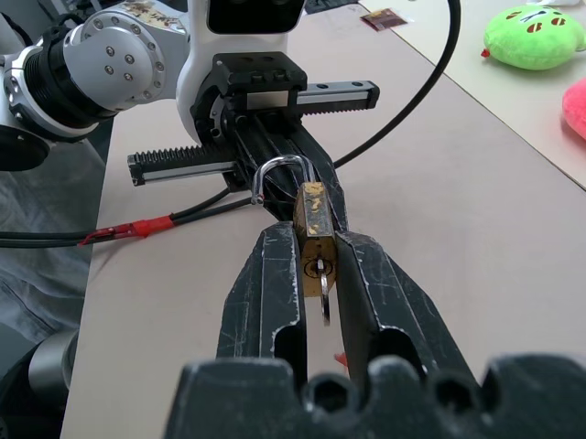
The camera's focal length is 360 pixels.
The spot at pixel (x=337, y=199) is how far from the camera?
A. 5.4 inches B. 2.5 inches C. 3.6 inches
A
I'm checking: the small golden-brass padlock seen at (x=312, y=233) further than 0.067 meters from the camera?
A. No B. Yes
B
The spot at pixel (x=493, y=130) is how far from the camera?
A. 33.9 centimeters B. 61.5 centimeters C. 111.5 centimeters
A
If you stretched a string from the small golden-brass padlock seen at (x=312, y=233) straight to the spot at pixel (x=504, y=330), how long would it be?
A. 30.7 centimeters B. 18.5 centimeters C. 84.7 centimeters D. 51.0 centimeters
B
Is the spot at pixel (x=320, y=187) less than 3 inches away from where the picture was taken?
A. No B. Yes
A
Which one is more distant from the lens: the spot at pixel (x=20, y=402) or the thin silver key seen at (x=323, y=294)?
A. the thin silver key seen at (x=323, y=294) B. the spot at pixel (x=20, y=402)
B
